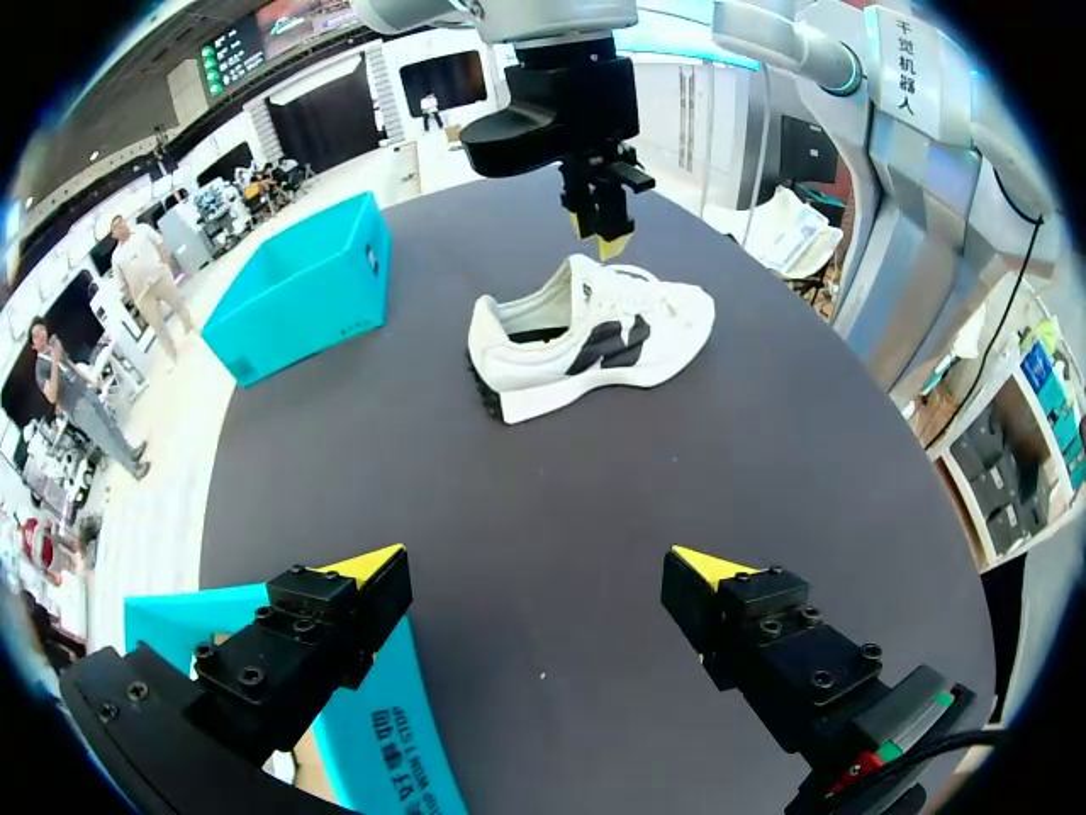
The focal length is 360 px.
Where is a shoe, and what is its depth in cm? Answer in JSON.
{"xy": [586, 331], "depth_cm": 31.0}
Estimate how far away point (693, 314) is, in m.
0.357
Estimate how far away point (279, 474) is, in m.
0.360
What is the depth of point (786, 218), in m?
1.124
